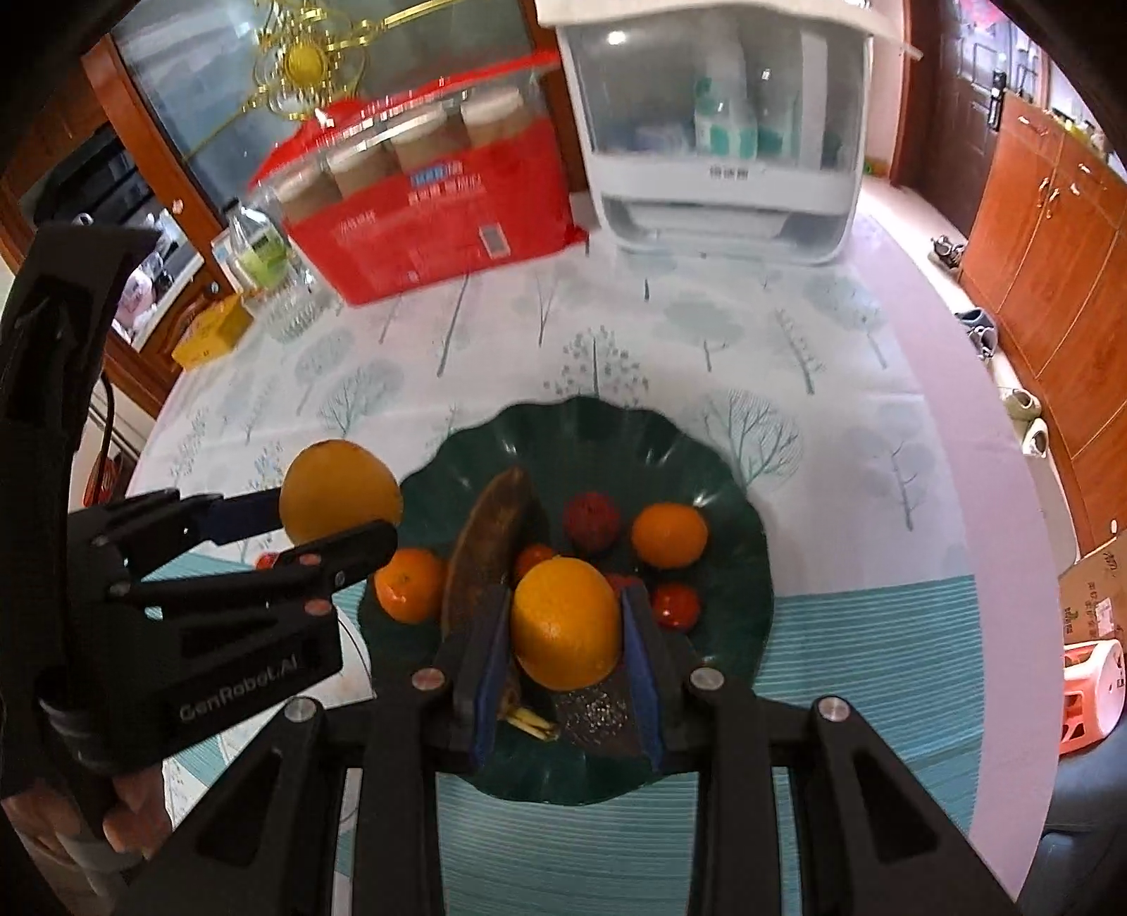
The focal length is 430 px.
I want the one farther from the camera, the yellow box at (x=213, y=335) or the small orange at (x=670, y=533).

the yellow box

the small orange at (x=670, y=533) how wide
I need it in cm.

4.0 cm

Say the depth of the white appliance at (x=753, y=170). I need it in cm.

25.1 cm

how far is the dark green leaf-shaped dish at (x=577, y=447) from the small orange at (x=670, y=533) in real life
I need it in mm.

90 mm

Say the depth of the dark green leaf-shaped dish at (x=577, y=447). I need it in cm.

27.3 cm

